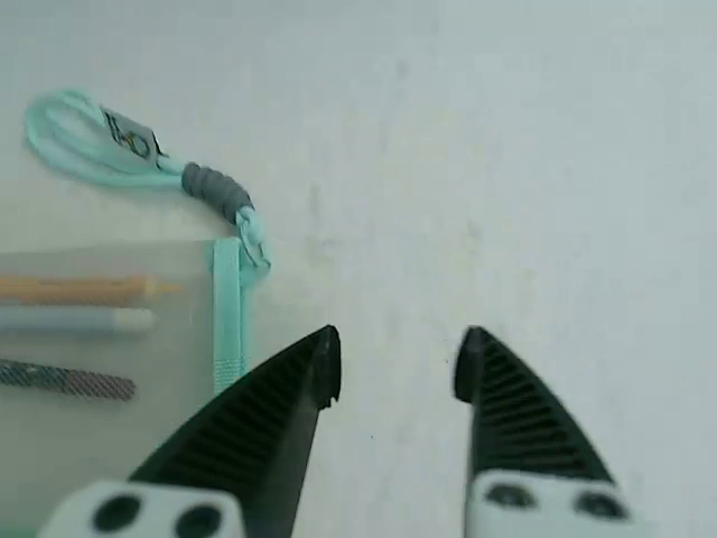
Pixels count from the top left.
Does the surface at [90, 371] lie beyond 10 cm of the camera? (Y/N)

Y

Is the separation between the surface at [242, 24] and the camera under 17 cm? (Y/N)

N

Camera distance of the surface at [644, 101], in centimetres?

The camera is separated from the surface at [644, 101] by 30.2 cm.

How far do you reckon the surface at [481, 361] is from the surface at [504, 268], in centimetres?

distance from the surface at [481, 361] to the surface at [504, 268] is roughly 15.0 cm

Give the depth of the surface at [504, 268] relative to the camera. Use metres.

The camera sees the surface at [504, 268] at a depth of 0.259 m.

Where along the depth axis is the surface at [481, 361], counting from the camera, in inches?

The surface at [481, 361] appears at a camera distance of 4.6 in.

